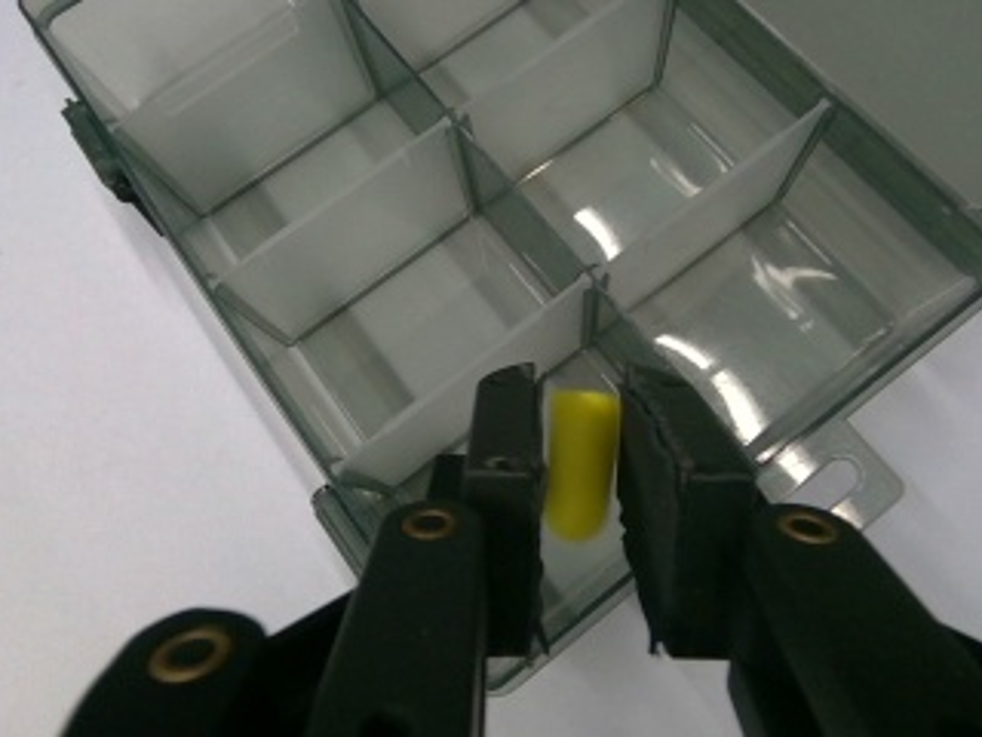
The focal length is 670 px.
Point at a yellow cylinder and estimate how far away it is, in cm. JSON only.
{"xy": [587, 409], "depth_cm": 8.7}
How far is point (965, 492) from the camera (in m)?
0.155
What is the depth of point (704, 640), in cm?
7.1
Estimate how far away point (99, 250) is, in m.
0.192
